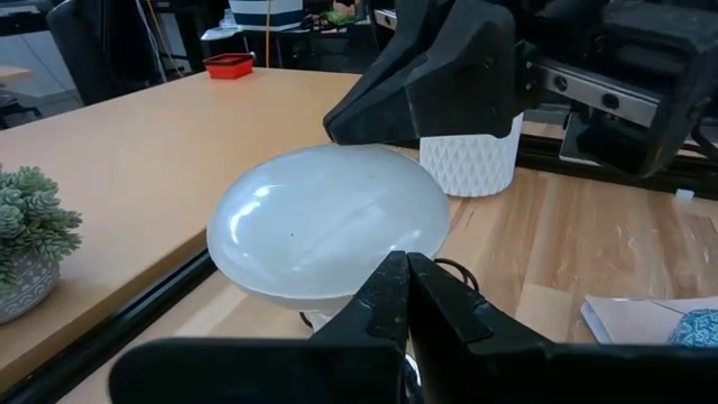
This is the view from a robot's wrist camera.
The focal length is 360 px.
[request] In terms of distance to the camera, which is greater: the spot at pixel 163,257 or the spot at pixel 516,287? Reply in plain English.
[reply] Out of the spot at pixel 163,257 and the spot at pixel 516,287, the one further from the camera is the spot at pixel 163,257.
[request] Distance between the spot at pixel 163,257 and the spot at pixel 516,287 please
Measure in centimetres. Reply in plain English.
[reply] The distance separating the spot at pixel 163,257 and the spot at pixel 516,287 is roughly 35.6 cm.
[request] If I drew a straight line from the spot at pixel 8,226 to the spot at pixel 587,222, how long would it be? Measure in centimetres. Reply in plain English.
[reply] The real-world distance between the spot at pixel 8,226 and the spot at pixel 587,222 is approximately 52.2 cm.
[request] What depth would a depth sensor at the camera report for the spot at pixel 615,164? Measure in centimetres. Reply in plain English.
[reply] The spot at pixel 615,164 appears at a camera distance of 14.1 cm.
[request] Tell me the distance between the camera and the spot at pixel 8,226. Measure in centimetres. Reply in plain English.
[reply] By my estimate, the spot at pixel 8,226 is 27.2 cm from the camera.
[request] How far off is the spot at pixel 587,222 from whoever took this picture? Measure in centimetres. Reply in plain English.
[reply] Measured from the camera, the spot at pixel 587,222 is 38.9 cm away.
